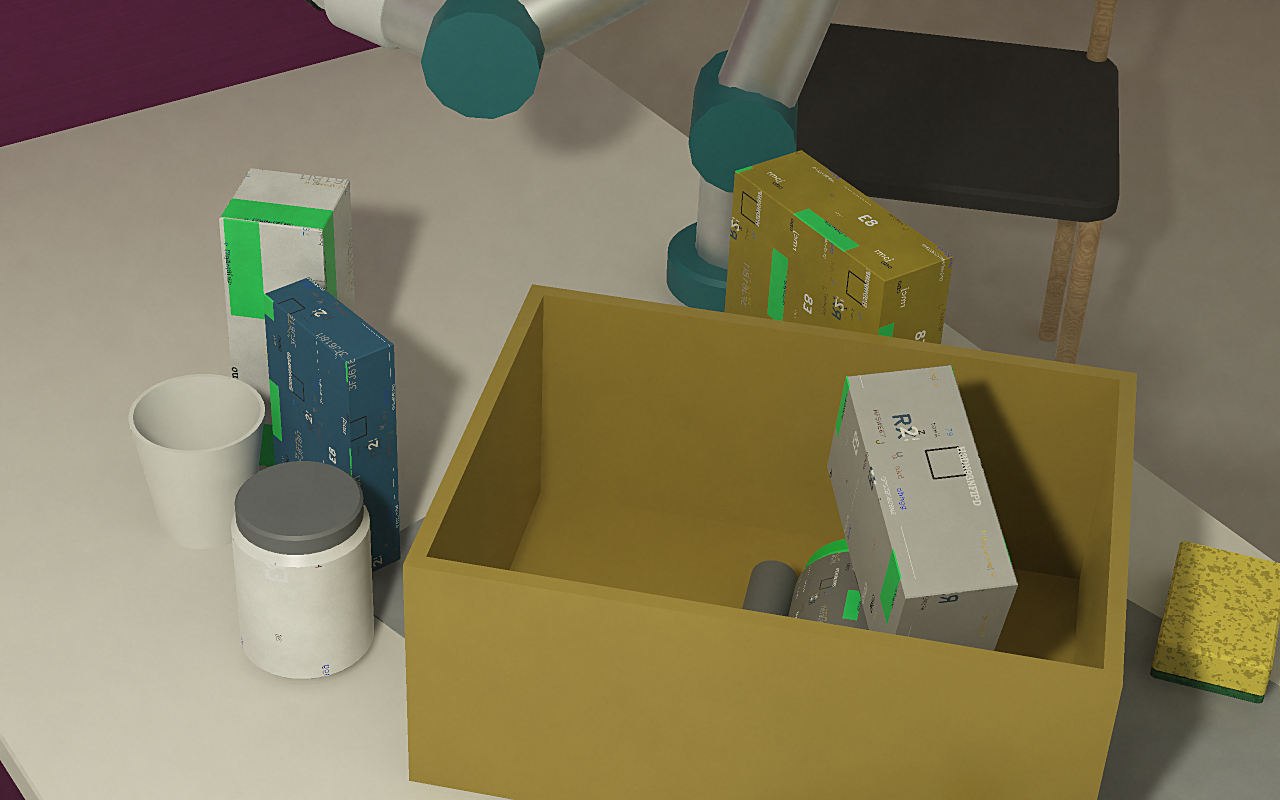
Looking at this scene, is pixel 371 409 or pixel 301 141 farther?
pixel 301 141

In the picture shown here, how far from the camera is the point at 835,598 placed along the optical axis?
1.377 m

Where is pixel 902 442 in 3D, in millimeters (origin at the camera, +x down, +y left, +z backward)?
(25, -153, -1307)

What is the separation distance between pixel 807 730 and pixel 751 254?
43.5 cm

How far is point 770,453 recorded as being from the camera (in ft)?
4.986

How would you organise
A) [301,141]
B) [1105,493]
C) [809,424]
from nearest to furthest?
1. [1105,493]
2. [809,424]
3. [301,141]

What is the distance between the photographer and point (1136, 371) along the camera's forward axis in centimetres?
324.7

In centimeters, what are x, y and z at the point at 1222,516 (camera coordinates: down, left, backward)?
(15.5, -77.6, -297.8)

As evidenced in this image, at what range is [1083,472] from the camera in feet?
4.843

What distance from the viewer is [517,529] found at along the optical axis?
4.979 feet

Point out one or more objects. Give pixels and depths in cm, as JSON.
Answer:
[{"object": "sponge", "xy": [1219, 623], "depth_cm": 145.2}, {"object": "jar", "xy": [303, 569], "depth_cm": 136.3}]

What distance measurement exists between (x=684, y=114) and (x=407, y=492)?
2.319 metres

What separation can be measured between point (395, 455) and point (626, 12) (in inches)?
14.11

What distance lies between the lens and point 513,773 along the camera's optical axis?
4.367 ft

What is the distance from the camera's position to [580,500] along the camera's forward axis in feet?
5.169

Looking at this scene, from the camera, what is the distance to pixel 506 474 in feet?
4.763

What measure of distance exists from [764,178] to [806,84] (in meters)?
1.411

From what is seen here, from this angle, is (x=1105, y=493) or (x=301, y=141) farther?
(x=301, y=141)
